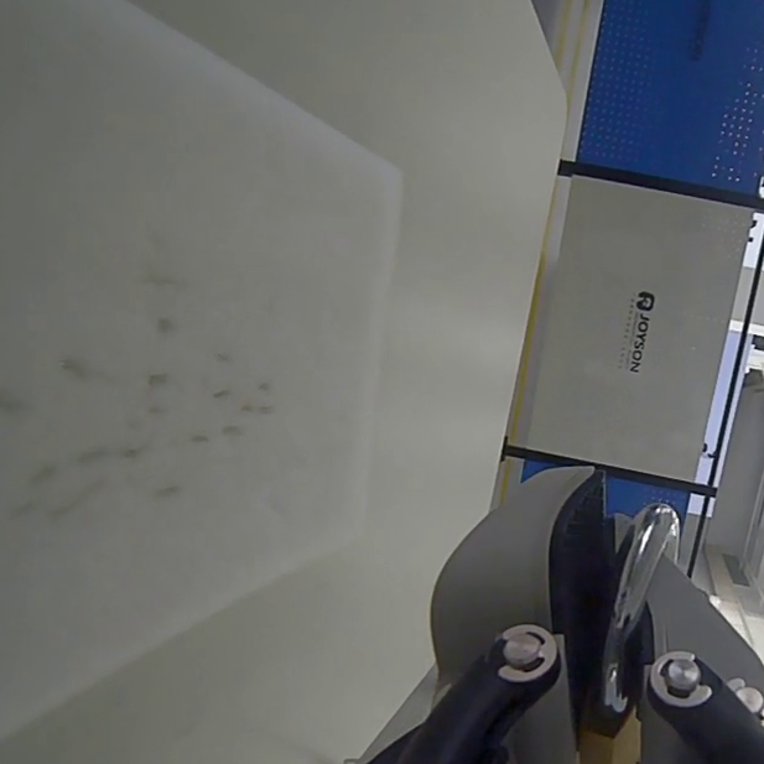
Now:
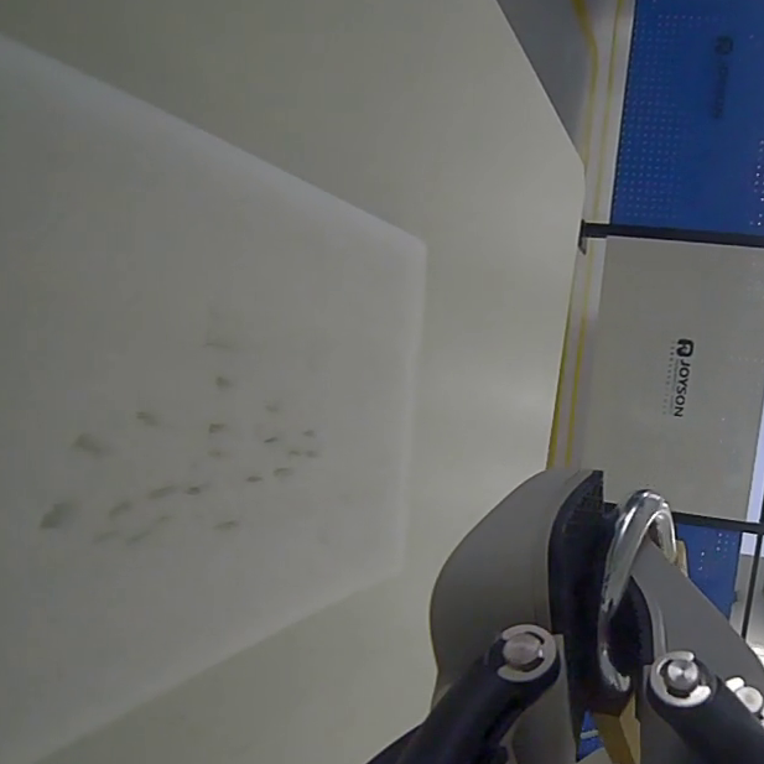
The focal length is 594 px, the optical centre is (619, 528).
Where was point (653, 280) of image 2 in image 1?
[616, 226]
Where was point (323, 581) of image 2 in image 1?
[275, 549]
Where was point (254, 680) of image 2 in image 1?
[197, 660]
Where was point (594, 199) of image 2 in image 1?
[567, 135]
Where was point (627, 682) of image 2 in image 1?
moved
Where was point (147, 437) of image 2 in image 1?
[76, 391]
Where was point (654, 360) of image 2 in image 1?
[614, 313]
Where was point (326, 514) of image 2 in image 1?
[280, 476]
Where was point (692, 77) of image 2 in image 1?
[671, 13]
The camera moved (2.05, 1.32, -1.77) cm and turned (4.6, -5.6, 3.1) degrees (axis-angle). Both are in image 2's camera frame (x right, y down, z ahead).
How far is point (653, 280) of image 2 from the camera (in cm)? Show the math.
Match in image 1: (616, 226)
Lens distortion: small
Without the rotation = (616, 226) rotated by (-4.6, 5.6, -3.1) degrees = (659, 282)
Parallax in x = 659 - 653 = 6 px, too small to triangulate
Estimated depth: about 279.2 cm
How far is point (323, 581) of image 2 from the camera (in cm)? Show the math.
Match in image 1: (275, 549)
Lens distortion: small
Without the rotation = (275, 549) rotated by (-4.6, 5.6, -3.1) degrees = (349, 611)
Parallax in y = 611 - 581 = 30 px
Pixels from centre = 611 - 528 = 83 px
Depth = (focal length * move down - pixels from centre * move ahead) / parallax = (594 * 1.32 - 83 * (-1.77)) / 30 = (784.08 - (-146.91)) / 30 = 930.99 / 30 = 31.0 cm
